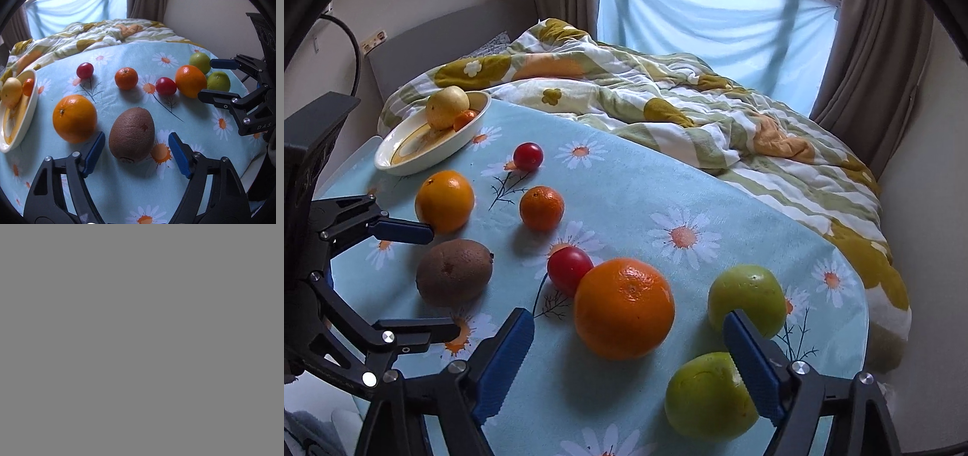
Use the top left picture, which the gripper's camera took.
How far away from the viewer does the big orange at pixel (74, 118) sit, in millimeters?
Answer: 92 mm.
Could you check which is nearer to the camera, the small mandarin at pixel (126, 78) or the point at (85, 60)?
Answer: The small mandarin at pixel (126, 78) is nearer.
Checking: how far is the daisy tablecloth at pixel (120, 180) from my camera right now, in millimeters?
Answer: That's 103 mm.
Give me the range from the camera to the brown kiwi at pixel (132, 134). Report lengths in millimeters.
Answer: Estimated at 99 mm.
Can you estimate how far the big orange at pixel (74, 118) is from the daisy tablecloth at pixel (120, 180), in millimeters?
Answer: 90 mm
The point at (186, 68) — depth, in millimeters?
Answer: It's roughly 149 mm from the lens.
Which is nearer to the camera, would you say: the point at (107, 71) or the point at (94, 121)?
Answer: Should be the point at (94, 121).
